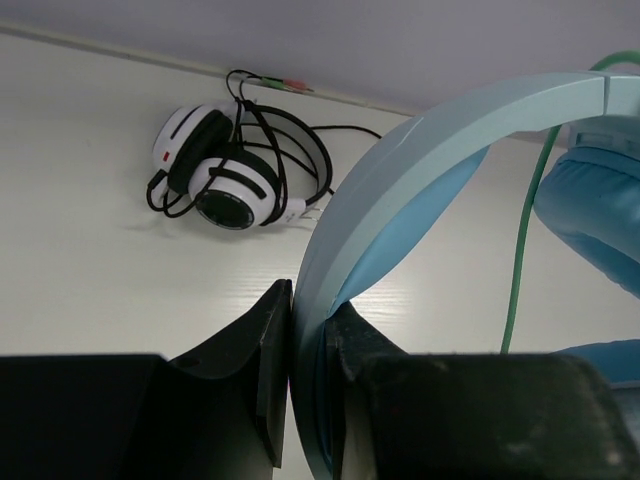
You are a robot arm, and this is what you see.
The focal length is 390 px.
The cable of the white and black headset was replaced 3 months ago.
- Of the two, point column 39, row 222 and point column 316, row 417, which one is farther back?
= point column 39, row 222
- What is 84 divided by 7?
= 84 divided by 7 is 12.
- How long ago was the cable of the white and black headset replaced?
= 3 months ago
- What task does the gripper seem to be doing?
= Picking up or moving headphones
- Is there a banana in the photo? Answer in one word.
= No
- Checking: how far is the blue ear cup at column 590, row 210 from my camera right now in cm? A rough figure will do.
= 13
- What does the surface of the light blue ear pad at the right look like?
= It looks soft and smooth, with some creases in its covering.
